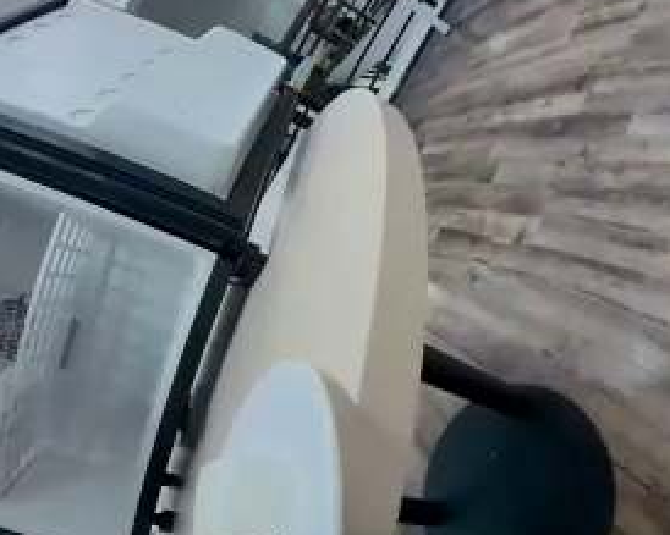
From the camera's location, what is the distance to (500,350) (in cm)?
98.0

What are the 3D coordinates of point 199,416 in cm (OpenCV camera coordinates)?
(-15.5, 16.1, 37.9)

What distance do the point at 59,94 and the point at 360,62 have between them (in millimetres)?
4241

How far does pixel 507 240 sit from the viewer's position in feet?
3.868

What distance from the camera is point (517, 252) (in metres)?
1.109

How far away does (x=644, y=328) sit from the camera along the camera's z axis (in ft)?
2.121

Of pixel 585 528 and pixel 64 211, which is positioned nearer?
pixel 64 211

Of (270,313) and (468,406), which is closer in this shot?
(270,313)

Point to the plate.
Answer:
(277, 526)

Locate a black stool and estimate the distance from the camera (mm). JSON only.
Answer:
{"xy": [522, 489], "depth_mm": 682}

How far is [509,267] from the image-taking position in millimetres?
1108

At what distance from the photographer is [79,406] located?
0.497 m

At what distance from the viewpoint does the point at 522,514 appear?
2.122ft

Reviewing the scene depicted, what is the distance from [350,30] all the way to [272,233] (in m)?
4.892

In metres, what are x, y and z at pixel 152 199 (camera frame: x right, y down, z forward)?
(-0.169, -0.069, 0.339)

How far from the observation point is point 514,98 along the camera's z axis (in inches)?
60.30

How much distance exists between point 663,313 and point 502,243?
0.603 metres

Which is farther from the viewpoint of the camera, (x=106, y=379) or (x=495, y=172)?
(x=495, y=172)

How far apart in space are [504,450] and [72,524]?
89.1cm
